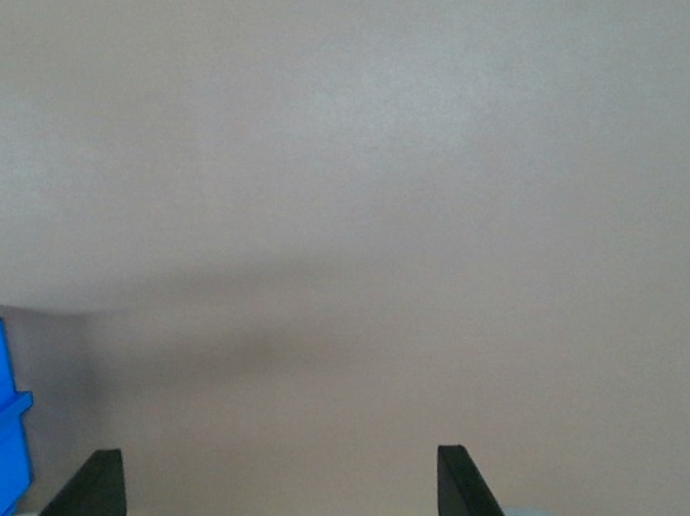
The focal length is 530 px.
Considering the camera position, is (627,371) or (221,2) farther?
(627,371)

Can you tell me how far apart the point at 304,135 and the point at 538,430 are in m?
0.463

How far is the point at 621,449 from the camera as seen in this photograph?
68.2 cm

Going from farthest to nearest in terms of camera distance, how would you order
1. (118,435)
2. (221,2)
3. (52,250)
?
1. (118,435)
2. (52,250)
3. (221,2)

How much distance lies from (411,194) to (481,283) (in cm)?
13.6

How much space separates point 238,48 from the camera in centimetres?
58.6

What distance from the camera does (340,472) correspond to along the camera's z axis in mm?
678

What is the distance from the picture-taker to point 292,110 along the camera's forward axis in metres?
0.600

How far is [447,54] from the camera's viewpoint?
23.37 inches

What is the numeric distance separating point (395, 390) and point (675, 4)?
53.3cm

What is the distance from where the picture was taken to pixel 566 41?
23.41 inches

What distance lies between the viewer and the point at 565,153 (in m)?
0.616

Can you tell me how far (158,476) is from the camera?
0.673 meters

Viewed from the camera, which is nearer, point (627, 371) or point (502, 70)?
point (502, 70)

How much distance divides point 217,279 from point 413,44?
348 mm

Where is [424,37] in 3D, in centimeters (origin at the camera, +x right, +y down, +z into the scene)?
(8.6, -24.3, 59.0)

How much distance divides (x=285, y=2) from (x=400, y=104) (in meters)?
0.169

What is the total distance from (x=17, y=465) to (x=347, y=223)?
50.4 centimetres

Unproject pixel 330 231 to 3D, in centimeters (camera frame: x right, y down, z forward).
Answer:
(-1.7, -3.1, 62.4)

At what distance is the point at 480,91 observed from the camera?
60.1 cm

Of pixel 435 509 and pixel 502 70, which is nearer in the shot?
pixel 502 70

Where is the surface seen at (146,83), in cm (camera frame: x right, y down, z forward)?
(-22.5, -19.8, 58.9)

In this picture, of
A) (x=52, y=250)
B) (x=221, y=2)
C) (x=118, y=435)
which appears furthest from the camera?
(x=118, y=435)
